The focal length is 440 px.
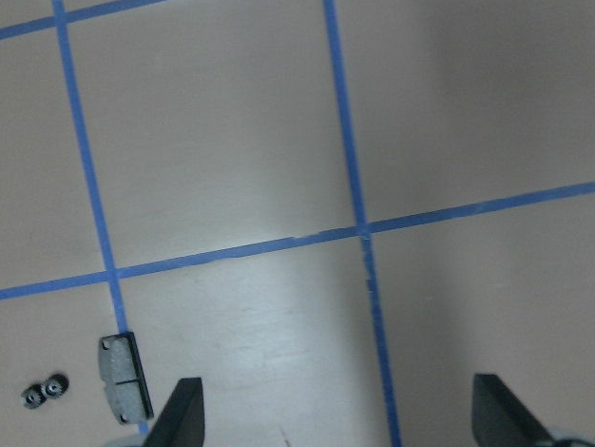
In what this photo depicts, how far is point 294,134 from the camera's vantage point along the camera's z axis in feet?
1.311

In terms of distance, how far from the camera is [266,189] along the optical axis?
15.96 inches

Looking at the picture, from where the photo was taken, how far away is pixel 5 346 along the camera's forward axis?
1.421ft

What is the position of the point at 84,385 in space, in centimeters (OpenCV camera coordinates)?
(-20.9, 15.9, 43.2)

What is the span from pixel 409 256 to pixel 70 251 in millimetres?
319

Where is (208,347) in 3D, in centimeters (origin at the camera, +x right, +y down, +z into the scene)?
(-8.5, 11.9, 42.1)

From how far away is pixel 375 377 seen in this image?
0.414 metres

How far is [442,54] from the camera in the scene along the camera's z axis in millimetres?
386

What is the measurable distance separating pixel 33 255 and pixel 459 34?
0.442 metres

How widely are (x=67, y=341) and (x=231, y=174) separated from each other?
229 millimetres

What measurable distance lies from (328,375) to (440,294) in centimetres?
12.9

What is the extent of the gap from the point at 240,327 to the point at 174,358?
7.2 cm

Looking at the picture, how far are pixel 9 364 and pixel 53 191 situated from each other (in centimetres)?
17.9

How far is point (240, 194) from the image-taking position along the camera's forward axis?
0.407m

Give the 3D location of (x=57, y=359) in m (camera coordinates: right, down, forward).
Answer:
(-0.235, 0.133, 0.431)

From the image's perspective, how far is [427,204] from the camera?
0.398 m

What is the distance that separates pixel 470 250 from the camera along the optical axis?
399mm

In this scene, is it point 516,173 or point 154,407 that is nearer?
point 516,173

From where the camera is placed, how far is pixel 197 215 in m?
0.411

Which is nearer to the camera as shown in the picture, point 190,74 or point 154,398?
point 190,74

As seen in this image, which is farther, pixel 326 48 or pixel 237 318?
pixel 237 318
